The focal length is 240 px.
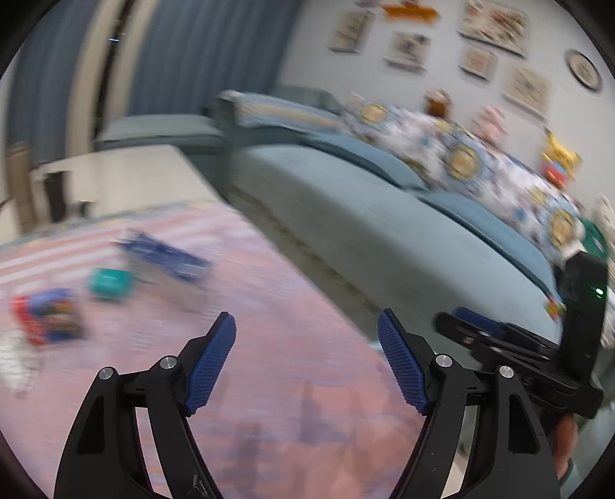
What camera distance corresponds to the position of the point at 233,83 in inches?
71.60

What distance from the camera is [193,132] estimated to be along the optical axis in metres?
1.061

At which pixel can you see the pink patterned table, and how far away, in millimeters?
[300,376], 222 millimeters

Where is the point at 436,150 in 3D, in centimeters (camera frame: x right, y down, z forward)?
(62.3, -49.7, 94.3)

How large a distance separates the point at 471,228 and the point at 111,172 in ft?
4.053

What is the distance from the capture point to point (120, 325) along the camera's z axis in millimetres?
197

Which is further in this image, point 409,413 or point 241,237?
point 241,237

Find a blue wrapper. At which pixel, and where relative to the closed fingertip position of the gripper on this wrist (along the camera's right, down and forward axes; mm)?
(165, 257), offset (-160, -31, 103)

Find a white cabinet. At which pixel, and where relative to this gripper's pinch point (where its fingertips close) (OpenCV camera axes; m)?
(123, 172), offset (-0.565, -0.282, 0.401)

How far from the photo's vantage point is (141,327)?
0.208m

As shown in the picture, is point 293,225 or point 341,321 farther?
point 293,225

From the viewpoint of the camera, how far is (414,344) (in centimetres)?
8.3

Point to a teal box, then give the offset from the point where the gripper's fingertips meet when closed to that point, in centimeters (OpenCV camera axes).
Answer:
(109,283), offset (-24.0, 0.1, 8.1)

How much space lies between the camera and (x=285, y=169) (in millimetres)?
838

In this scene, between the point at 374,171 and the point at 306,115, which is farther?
the point at 306,115

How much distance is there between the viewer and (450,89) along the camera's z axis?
99.3 centimetres

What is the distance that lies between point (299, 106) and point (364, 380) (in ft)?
4.479

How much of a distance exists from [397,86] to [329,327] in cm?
168.1

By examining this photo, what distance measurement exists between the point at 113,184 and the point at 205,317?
0.523 m

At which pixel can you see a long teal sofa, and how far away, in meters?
[384,230], 0.599 meters

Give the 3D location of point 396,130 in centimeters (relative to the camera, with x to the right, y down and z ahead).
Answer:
(45.5, -63.6, 104.3)

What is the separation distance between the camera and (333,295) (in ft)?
2.517
